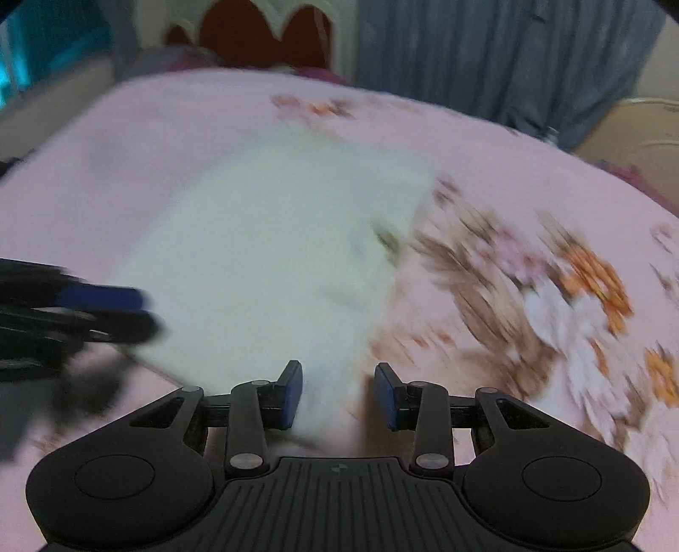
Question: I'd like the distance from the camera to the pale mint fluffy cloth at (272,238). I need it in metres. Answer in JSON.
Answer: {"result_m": 0.201}

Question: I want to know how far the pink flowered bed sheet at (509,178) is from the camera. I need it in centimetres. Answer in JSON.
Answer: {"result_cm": 27.1}

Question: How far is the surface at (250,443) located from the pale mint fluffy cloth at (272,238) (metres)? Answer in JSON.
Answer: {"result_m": 0.156}

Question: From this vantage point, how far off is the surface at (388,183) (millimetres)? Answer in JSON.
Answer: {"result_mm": 245}

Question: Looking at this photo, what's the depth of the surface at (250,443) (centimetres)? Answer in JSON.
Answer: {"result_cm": 6.4}

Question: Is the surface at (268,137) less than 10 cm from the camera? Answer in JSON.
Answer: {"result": false}

